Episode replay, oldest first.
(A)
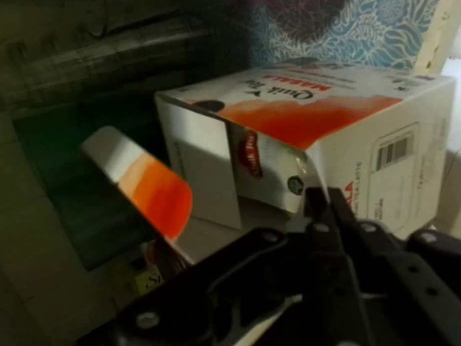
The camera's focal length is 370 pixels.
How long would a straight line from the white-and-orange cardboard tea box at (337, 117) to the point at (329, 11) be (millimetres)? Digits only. 128
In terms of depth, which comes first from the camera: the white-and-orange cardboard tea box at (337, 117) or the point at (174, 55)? white-and-orange cardboard tea box at (337, 117)
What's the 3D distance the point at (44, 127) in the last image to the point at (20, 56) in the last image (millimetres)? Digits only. 68
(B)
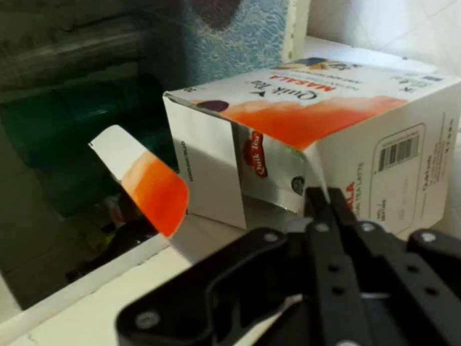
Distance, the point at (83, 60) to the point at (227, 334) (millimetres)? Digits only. 456
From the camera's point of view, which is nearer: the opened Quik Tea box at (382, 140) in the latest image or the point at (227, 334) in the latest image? point at (227, 334) in the latest image
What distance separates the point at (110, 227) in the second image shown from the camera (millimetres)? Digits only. 602
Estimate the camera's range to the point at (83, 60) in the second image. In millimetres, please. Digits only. 476
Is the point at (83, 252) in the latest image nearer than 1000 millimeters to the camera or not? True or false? true
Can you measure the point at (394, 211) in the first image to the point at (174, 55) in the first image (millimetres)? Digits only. 285
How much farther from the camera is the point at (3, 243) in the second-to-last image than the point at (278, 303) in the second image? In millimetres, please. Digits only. 342
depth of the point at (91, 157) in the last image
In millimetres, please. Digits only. 467
